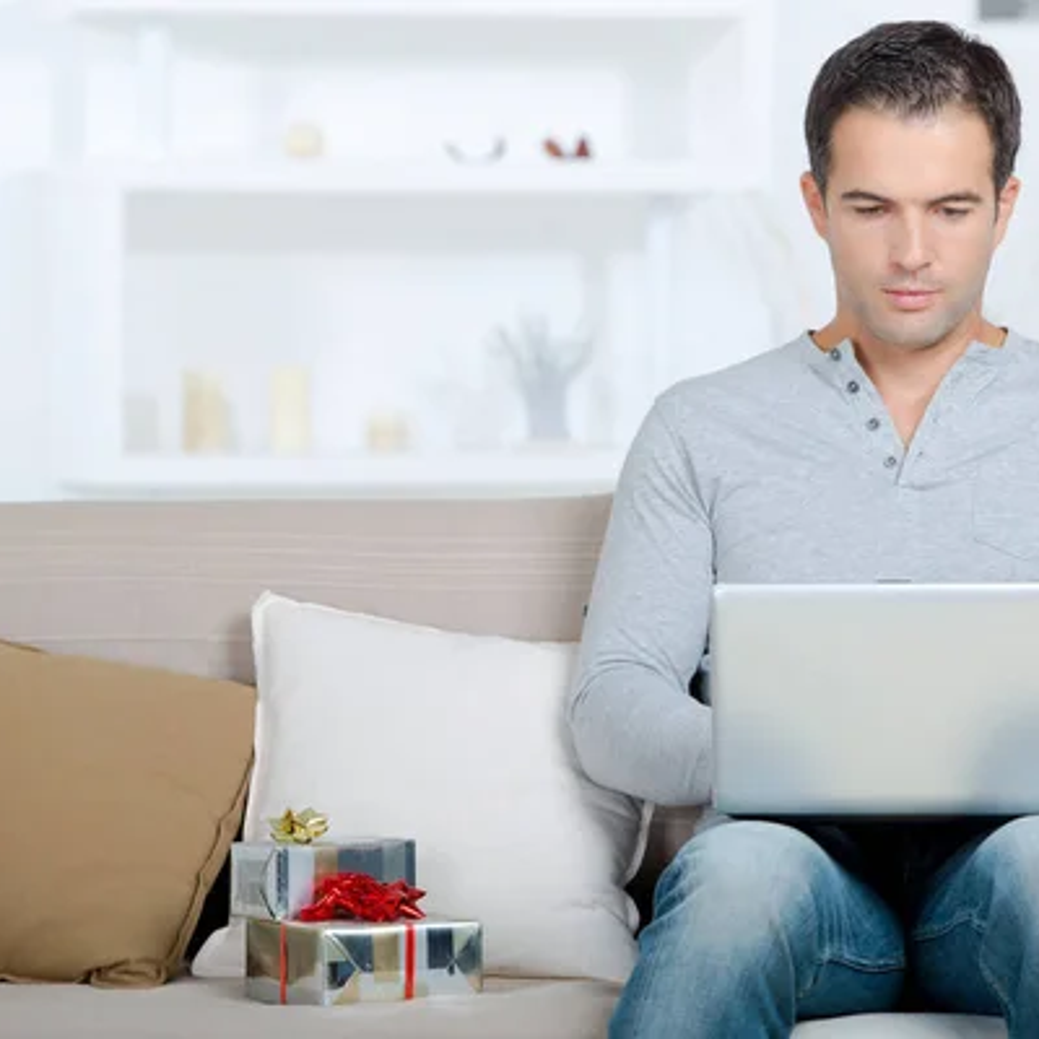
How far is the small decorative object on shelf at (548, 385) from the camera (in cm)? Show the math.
Edges: (538, 314), (538, 441)
True size ≈ 22.6 cm
Size in pixels = 441 - 314 = 127 px
Focal length ≈ 4190 px
Distance = focal length · true size / size in pixels = 4190 · 22.6 / 127 = 745.6 cm
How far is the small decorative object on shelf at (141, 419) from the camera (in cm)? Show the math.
Edges: (140, 392), (142, 453)
True size ≈ 10.9 cm
Size in pixels = √((142 - 140)² + (453 - 392)²) = 61 px
Distance = focal length · true size / size in pixels = 4190 · 10.9 / 61 = 748.7 cm
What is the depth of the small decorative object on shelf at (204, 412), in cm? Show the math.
Edges: (207, 374), (207, 453)
True size ≈ 13.7 cm
Size in pixels = 453 - 374 = 79 px
Distance = focal length · true size / size in pixels = 4190 · 13.7 / 79 = 726.6 cm
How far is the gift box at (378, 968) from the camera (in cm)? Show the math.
Edges: (244, 962), (484, 964)
True size ≈ 18.5 cm
Size in pixels = √((484 - 244)² + (964 - 962)²) = 240 px
Distance = focal length · true size / size in pixels = 4190 · 18.5 / 240 = 323.0 cm
